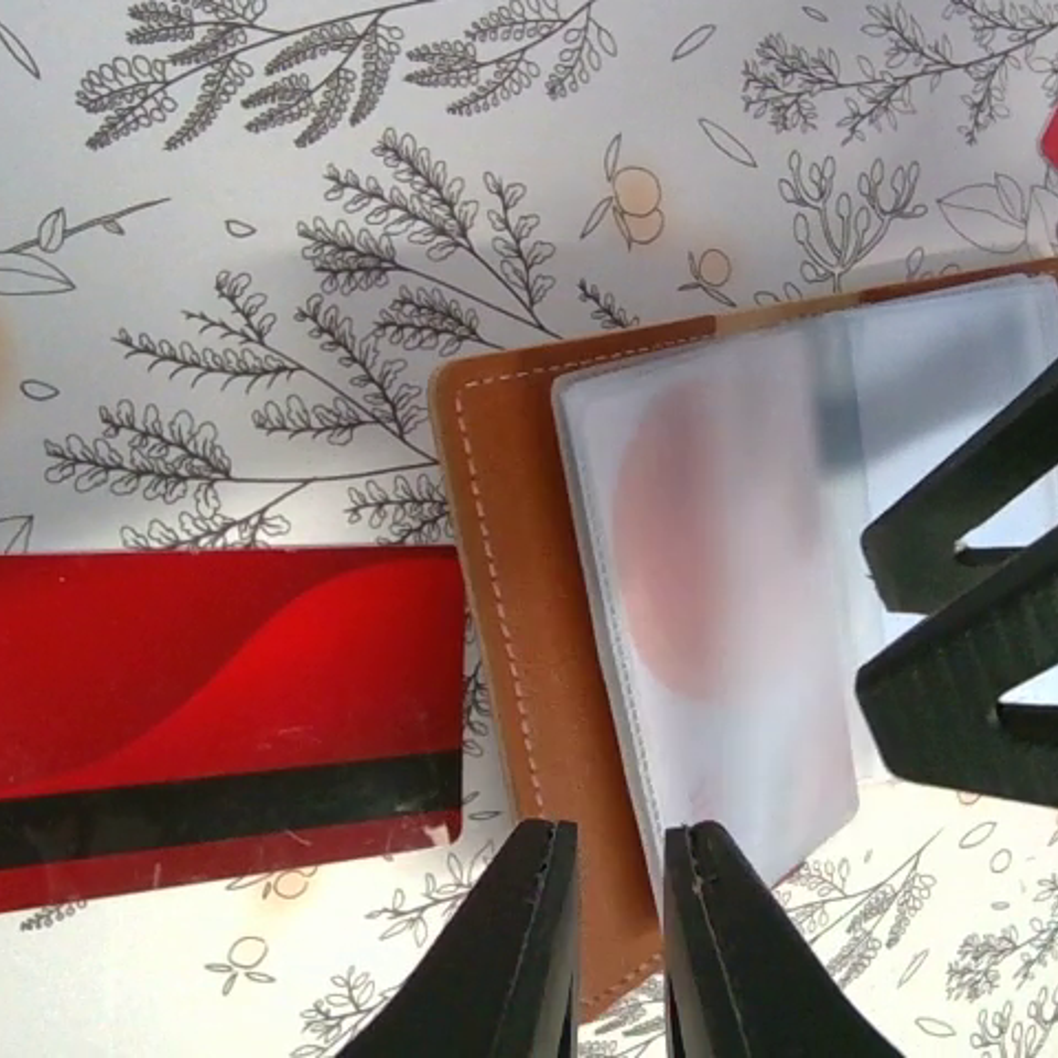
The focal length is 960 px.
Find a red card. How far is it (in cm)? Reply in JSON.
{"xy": [166, 717], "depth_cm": 14.8}
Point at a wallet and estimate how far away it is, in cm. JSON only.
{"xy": [490, 391], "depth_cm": 12.7}
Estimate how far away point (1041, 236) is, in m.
0.211
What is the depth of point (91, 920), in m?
0.147
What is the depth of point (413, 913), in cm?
16.8
